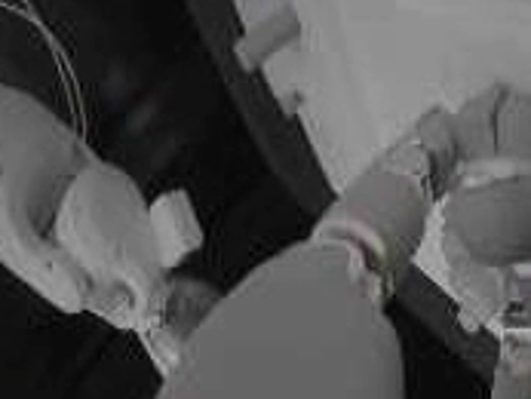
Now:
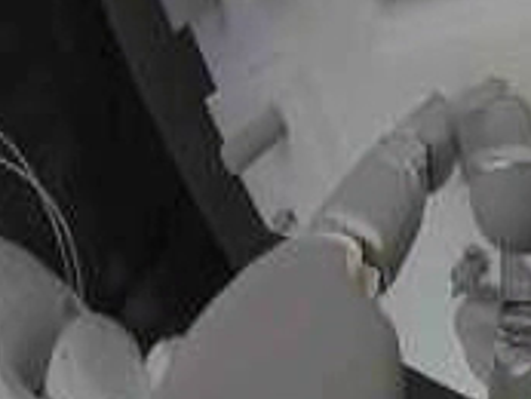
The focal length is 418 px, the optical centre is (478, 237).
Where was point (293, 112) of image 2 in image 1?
[311, 23]
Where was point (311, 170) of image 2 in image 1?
[326, 73]
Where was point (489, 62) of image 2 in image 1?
[501, 58]
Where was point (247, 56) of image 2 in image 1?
out of view
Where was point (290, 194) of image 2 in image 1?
[301, 80]
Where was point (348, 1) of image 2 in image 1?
out of view
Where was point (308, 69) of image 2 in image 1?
out of view
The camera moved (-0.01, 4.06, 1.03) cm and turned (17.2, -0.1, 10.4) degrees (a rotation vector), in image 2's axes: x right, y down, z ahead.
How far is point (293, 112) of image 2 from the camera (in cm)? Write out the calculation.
Match in image 1: (311, 23)
Lens distortion: too large to triangulate
Depth by eye ≈ 20.4 cm
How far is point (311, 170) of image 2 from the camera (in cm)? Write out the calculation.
Match in image 1: (326, 73)
Lens distortion: too large to triangulate
Depth by eye ≈ 22.5 cm
